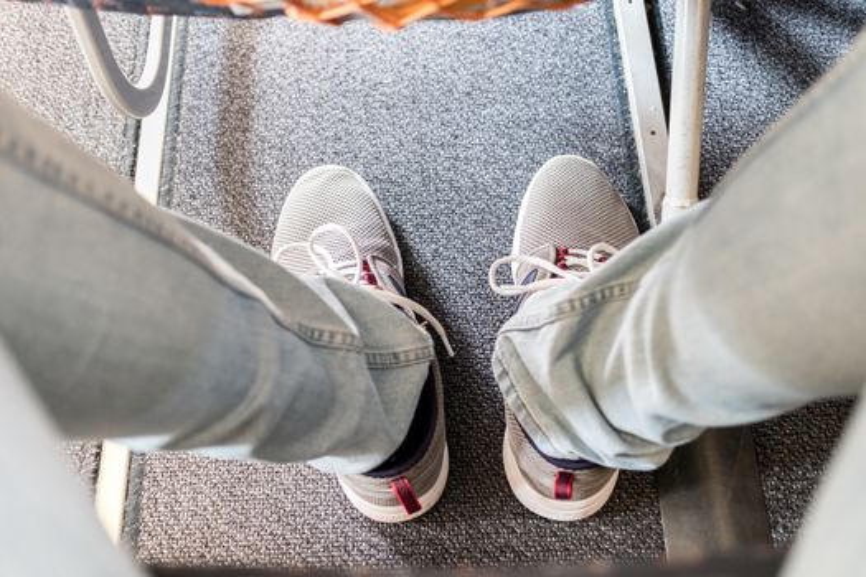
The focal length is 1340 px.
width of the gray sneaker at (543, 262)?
about 12.1 centimetres
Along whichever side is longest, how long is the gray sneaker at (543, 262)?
about 29.8 centimetres
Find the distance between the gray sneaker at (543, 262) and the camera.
about 104.6 centimetres
